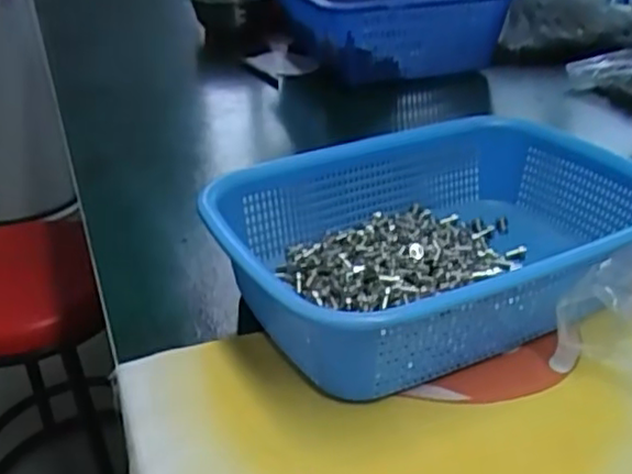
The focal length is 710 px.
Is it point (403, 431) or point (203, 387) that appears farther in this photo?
point (203, 387)

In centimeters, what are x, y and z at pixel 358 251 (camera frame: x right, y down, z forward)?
(3.0, 1.0, 49.3)

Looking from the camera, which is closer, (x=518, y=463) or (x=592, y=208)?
(x=518, y=463)

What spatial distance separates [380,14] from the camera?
2.606ft

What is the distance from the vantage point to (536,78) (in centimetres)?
88.2

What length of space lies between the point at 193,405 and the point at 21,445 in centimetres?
120.7

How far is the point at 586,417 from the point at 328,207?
0.815 feet

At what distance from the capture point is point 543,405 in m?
0.381

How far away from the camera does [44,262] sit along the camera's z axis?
105.2 centimetres

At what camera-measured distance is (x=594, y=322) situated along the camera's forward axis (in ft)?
1.433

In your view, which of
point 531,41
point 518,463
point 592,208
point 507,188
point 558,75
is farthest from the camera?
point 531,41

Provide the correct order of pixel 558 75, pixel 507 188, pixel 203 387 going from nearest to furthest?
pixel 203 387 → pixel 507 188 → pixel 558 75

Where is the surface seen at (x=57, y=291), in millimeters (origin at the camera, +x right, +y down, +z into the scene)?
(-360, 78, 1019)

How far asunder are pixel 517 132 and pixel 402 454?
0.982ft

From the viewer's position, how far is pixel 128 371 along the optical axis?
1.412 feet

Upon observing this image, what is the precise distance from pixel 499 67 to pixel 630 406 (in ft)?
2.130

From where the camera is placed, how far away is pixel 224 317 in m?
0.483

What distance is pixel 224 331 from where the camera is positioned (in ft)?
1.544

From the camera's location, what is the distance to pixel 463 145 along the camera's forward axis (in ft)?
1.825

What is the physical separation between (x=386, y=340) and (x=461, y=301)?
0.043 meters

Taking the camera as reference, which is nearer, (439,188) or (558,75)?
(439,188)

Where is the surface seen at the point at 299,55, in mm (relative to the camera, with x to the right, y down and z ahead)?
(-23, -259, 1036)

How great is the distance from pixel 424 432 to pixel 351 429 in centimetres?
3.9
